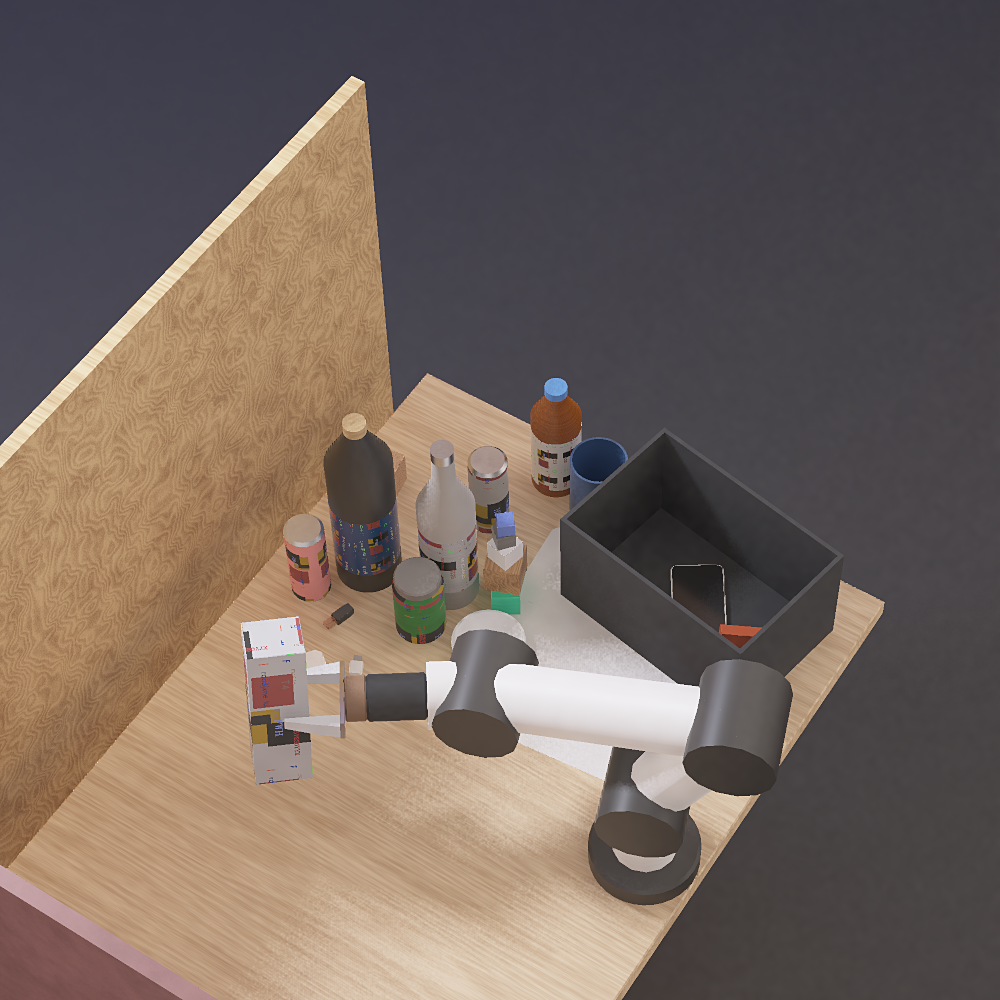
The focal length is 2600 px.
distance from camera to the box at pixel (276, 699) (meters): 3.06
the surface at (639, 862) z distance from camera (meters): 3.14
the bottle at pixel (554, 438) depth from viewpoint (meters): 3.43
the can at pixel (488, 485)–the box at pixel (276, 699) distance (meters): 0.50
proximity winner the surface at (774, 497) vs the can at pixel (488, 485): can at pixel (488, 485)
the surface at (797, 171) depth (from camera) (meters): 4.83
